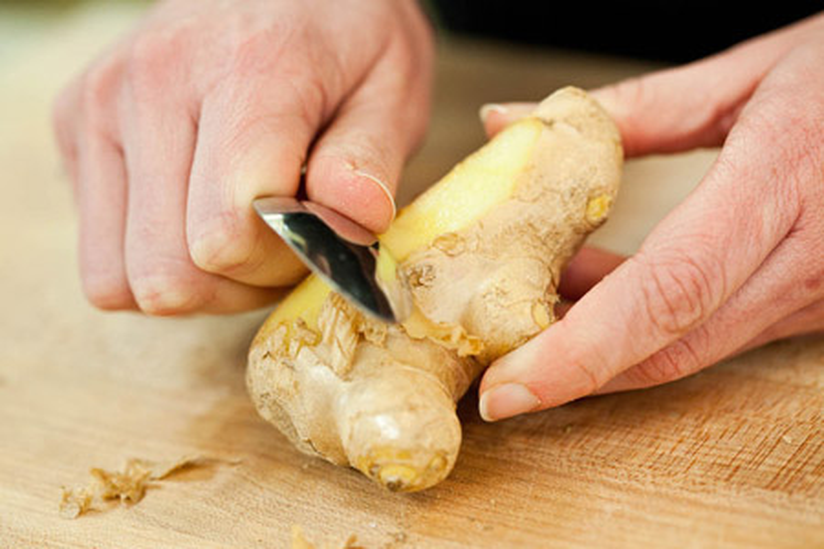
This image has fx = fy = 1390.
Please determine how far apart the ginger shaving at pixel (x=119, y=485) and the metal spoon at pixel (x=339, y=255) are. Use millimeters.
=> 94
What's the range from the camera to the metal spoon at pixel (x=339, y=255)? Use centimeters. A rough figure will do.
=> 35
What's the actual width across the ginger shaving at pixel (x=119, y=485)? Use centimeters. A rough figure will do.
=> 1
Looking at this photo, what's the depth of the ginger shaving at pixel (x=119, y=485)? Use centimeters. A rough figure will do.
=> 38
